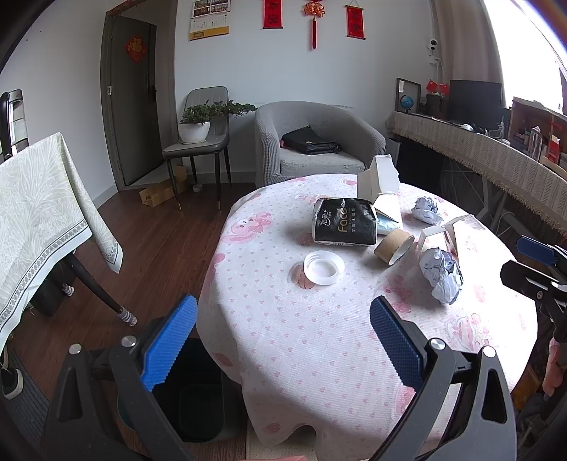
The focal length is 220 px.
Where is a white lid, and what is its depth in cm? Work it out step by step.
Position in the image: (323, 268)
Edge pixels: (303, 267), (344, 267)
Span in pixels = 344 - 303 = 41 px
True span ≈ 4.1 cm
Distance from the camera = focal length · true span / span in pixels = 220 · 4.1 / 41 = 22.0 cm
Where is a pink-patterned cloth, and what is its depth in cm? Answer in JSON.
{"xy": [302, 348], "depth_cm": 14.8}
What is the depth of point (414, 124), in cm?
113.2
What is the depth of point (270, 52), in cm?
117.7
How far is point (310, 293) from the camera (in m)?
0.19
